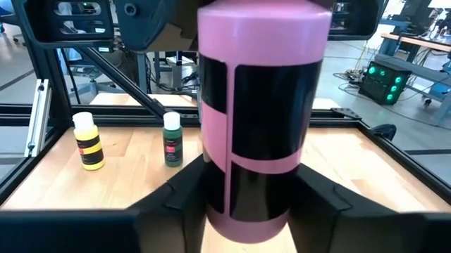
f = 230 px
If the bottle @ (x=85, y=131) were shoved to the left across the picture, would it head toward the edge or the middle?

The edge.

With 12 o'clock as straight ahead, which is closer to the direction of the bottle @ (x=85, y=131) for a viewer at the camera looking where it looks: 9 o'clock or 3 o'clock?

9 o'clock.

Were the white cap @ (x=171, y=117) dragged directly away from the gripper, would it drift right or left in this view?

Left.

